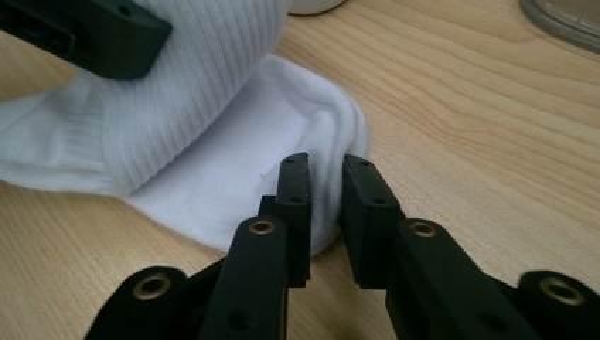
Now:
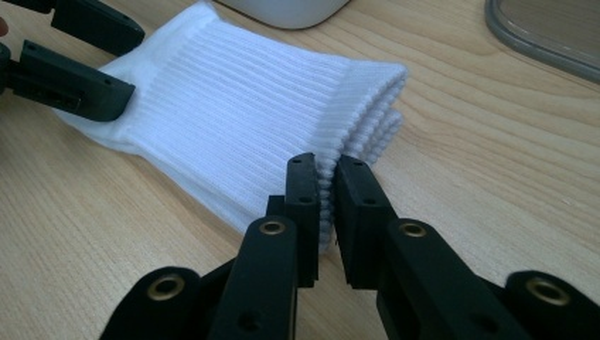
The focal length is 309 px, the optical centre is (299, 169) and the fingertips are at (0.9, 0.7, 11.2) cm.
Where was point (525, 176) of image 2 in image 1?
[572, 179]
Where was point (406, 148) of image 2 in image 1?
[434, 146]
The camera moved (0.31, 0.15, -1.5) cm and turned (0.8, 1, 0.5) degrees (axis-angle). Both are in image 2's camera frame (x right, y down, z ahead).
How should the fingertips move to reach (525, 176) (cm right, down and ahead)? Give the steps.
In image 1: (572, 179)
Lens distortion: small
Without the rotation = (572, 179) rotated by (-0.8, -1, -0.5) degrees = (563, 181)
Disparity in x = 563 − 525 = 38 px
Pixels from centre = 563 − 299 = 264 px
Depth = (focal length × move right − pixels from centre × move ahead) ÷ disparity = (309 × 0.31 − 264 × (-1.5)) ÷ 38 = (95.79 − (-396)) ÷ 38 = 491.79 ÷ 38 = 12.9 cm
Right of the camera ≈ 9.6 cm
Down from the camera ≈ 0.3 cm
Offset = (right, down, depth) − fingertips = (9.6, 0.3, 12.9) − (0.9, 0.7, 11.2) = (8.7, -0.4, 1.7) cm
Between the fingers? no
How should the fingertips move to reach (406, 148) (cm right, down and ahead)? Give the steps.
In image 1: (434, 146)
Lens distortion: small
Without the rotation = (434, 146) rotated by (-0.8, -1, -0.5) degrees = (427, 149)
Disparity in x = 427 − 406 = 21 px
Pixels from centre = 427 − 299 = 128 px
Depth = (focal length × move right − pixels from centre × move ahead) ÷ disparity = (309 × 0.31 − 128 × (-1.5)) ÷ 21 = (95.79 − (-192)) ÷ 21 = 287.79 ÷ 21 = 13.7 cm
Right of the camera = (x − centre x) × depth ÷ focal length = (406 − 299) × 13.7 ÷ 309 = 4.7 cm
Down from the camera = (y − centre y) × depth ÷ focal length = (148 − 169) × 13.7 ÷ 309 = -0.9 cm
Offset = (right, down, depth) − fingertips = (4.7, -0.9, 13.7) − (0.9, 0.7, 11.2) = (3.8, -1.6, 2.5) cm
Between the fingers? no
